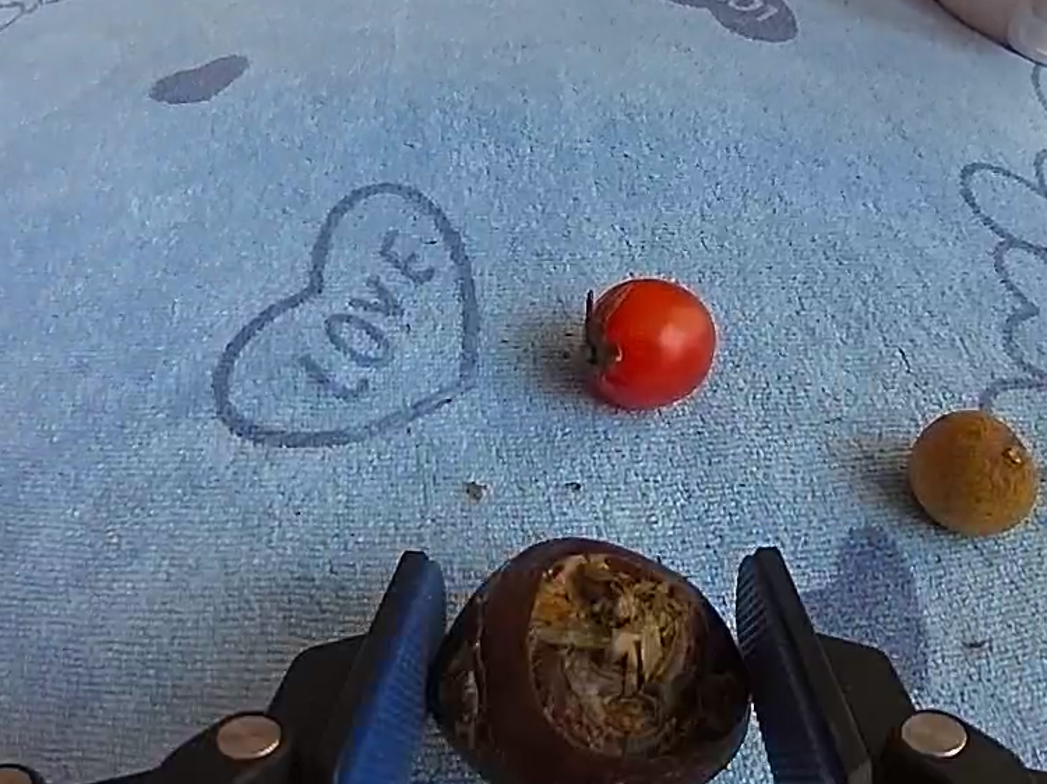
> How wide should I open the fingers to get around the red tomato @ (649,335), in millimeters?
27 mm
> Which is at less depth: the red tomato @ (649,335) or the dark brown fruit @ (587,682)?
the dark brown fruit
